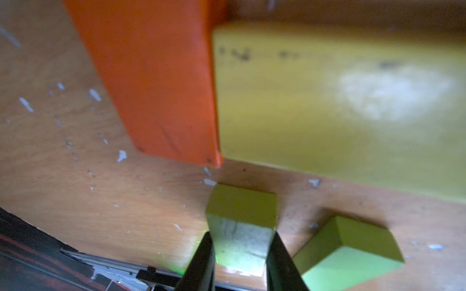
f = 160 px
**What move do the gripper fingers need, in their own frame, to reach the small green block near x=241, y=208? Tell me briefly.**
0.1 centimeters to the right, 3.7 centimeters up and 1.3 centimeters back from the fingertips.

